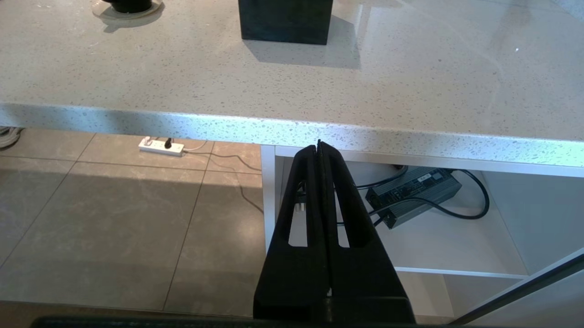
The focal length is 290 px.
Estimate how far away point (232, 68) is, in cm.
35.2
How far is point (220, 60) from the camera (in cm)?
36.0
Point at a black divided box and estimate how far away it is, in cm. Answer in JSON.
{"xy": [284, 21], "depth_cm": 39.7}
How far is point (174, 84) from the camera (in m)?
0.331
